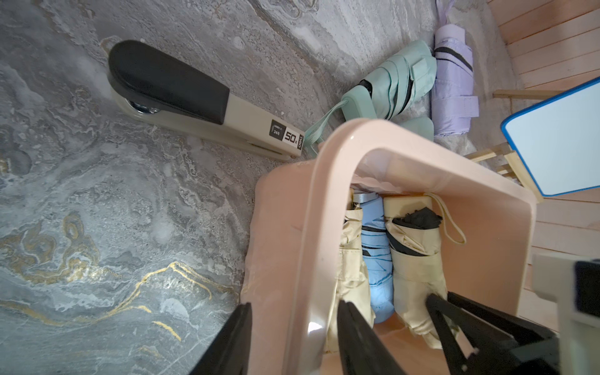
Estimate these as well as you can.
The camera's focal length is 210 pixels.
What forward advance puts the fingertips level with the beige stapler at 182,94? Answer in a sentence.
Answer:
The remaining forward travel before the fingers are even with the beige stapler at 182,94 is 7.8 cm.
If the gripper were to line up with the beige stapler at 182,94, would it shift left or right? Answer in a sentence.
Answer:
To grasp the beige stapler at 182,94, the jaws have to slide left.
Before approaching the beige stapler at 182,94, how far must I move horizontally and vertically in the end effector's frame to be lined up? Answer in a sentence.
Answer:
In the end effector's frame, pointing the fingers straight at the beige stapler at 182,94 calls for a shift of 6.9 cm left and 8.0 cm up.
